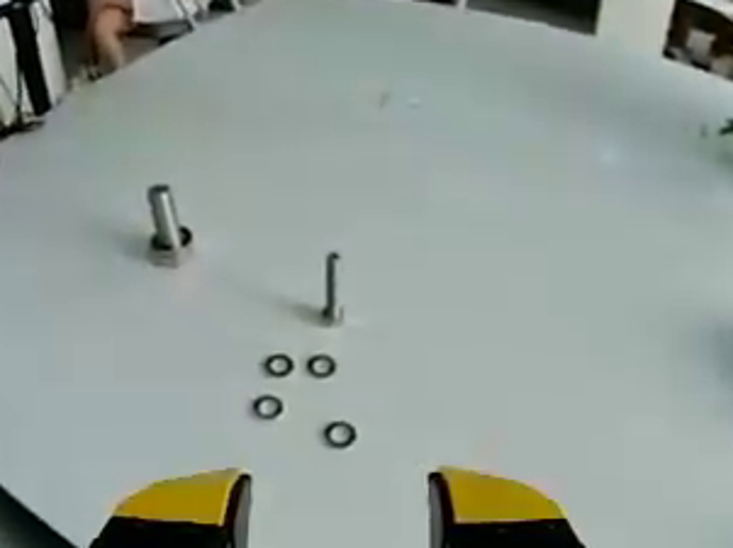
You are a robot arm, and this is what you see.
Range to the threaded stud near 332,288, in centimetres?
33.0 cm

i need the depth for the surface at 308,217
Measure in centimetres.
43.4 cm

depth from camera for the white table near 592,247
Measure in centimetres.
42.5 cm

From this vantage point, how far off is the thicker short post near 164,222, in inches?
14.2 in

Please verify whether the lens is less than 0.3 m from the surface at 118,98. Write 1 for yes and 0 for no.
0

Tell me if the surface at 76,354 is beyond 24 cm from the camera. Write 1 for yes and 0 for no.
1

